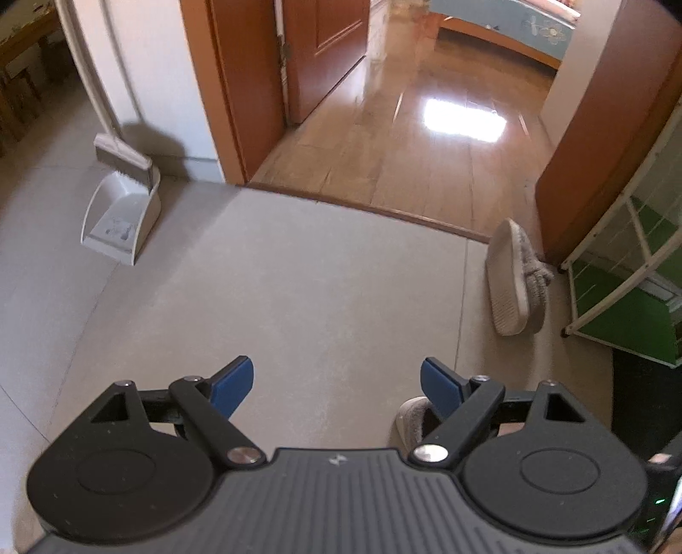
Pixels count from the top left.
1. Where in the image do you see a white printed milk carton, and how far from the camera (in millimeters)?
This image doesn't seem to have a white printed milk carton in it.
2. Where in the image can you see the tipped slipper?
(514, 279)
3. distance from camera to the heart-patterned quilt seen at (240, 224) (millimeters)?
I can't tell, because I don't see any heart-patterned quilt.
4. Is there a wooden doorway threshold in this image? Yes or no?
Yes
